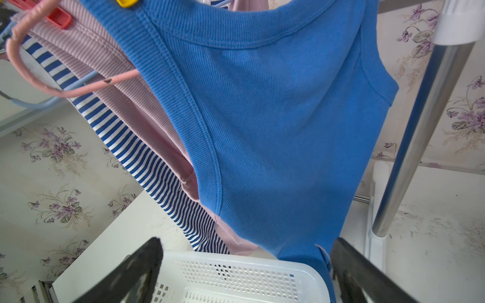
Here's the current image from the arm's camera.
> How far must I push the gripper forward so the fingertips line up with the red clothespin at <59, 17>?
91 mm
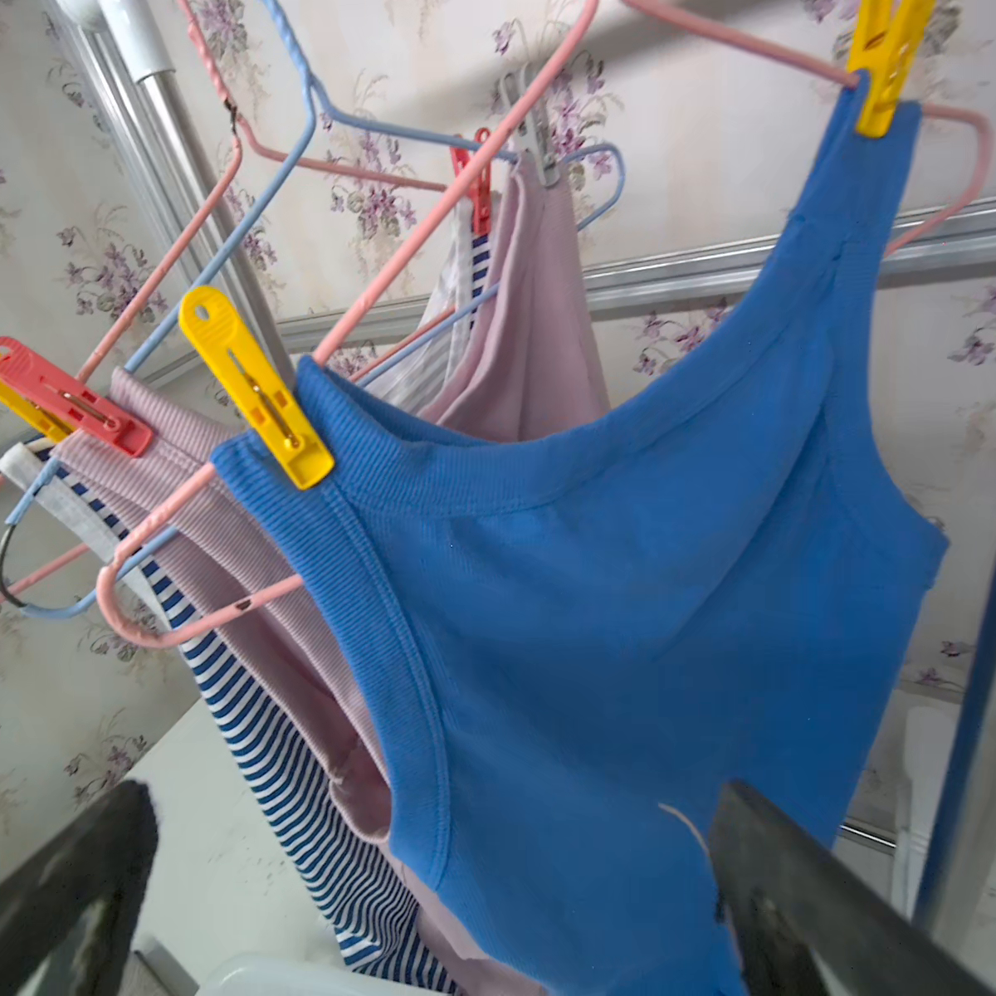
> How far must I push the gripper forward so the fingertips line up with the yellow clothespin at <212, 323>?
83 mm
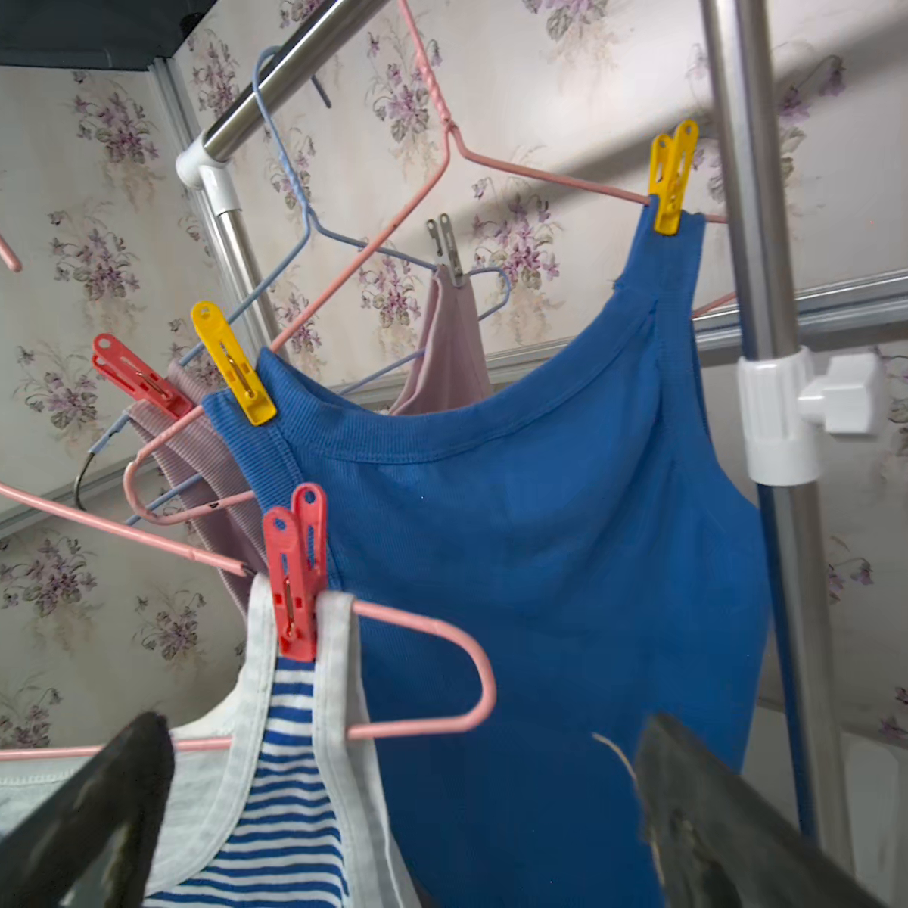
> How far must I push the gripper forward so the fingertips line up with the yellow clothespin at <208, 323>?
169 mm
